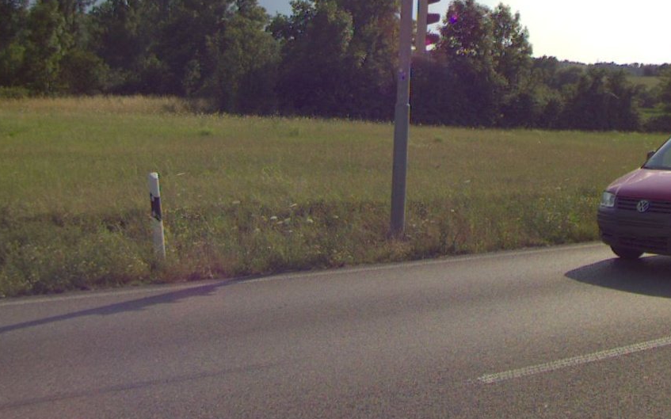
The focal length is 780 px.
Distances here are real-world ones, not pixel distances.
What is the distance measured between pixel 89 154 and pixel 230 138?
5.00 m

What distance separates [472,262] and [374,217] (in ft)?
7.27

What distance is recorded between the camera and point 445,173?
1451 cm

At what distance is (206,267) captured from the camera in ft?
27.8

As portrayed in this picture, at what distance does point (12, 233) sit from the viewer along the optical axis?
852cm

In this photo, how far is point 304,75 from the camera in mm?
51343

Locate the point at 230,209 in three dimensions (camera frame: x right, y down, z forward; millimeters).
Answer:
(-1359, -5, 10211)

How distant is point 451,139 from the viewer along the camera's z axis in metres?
21.4

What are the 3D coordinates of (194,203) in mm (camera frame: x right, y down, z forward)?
(-1829, -78, 10215)

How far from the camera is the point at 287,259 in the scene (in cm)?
896

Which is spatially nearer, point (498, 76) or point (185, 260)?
point (185, 260)

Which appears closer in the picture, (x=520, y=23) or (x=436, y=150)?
(x=436, y=150)

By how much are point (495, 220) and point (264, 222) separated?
316 centimetres

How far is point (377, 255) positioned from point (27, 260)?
391cm

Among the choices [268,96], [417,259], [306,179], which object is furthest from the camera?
[268,96]

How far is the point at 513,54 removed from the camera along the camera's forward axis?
2451 inches

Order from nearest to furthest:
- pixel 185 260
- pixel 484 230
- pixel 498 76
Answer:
pixel 185 260 → pixel 484 230 → pixel 498 76

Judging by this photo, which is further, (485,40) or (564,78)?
(564,78)

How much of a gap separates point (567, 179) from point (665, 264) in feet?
19.2

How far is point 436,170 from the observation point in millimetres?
14873

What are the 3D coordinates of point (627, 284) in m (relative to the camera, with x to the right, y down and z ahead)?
(2.87, 0.70, 7.72)

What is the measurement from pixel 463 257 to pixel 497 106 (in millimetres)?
51476

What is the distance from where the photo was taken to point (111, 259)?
8.12 meters
